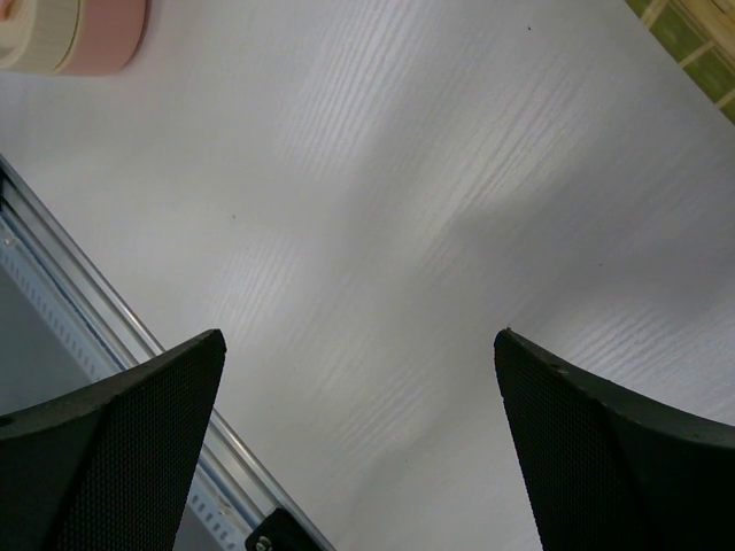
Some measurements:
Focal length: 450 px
* **proximity winner the point at (x=257, y=467) vs the point at (x=370, y=130):** the point at (x=370, y=130)
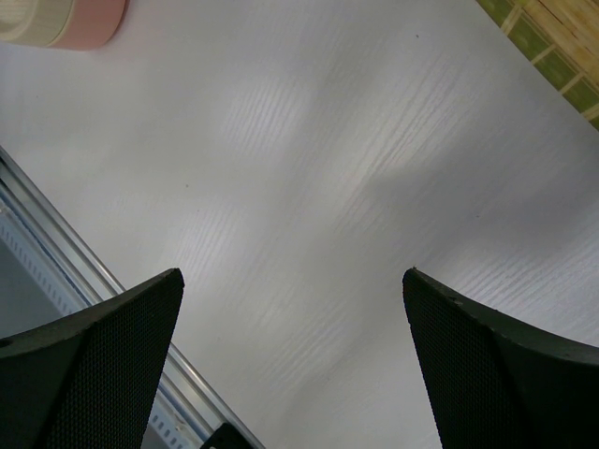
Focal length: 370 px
* **proximity winner the point at (x=33, y=117) vs the point at (x=410, y=394):** the point at (x=410, y=394)
